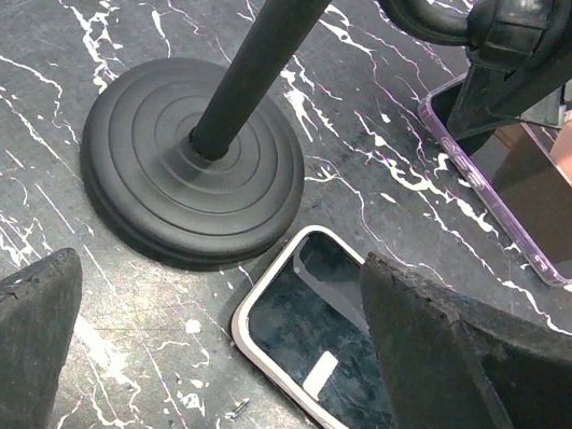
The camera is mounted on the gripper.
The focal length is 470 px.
[INFO] the white-cased phone near (x=328, y=360) side relative to gripper (left/right): right
[INFO] estimated depth of the white-cased phone near (x=328, y=360) (cm): 20.7
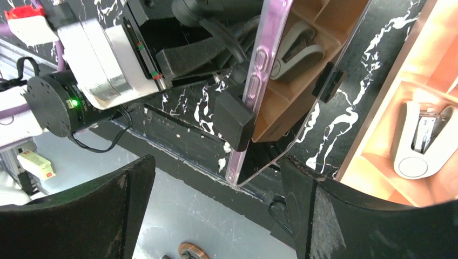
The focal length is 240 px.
[INFO] the white stapler near (x=421, y=140) side relative to gripper (left/right): right
[INFO] estimated depth of the white stapler near (x=421, y=140) (cm): 19.2
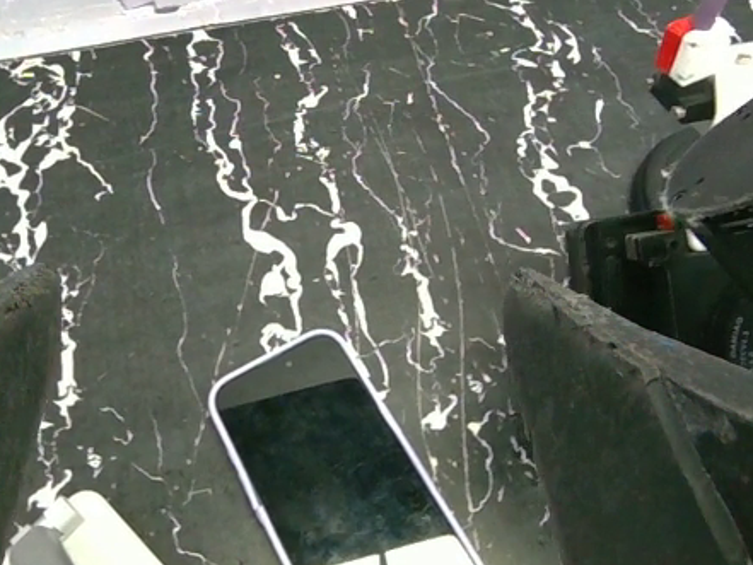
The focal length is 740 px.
[INFO] the white stand near (x=79, y=555) side relative to gripper (left/right): left
[INFO] estimated depth of the lavender case near (x=350, y=478) (cm): 33.6
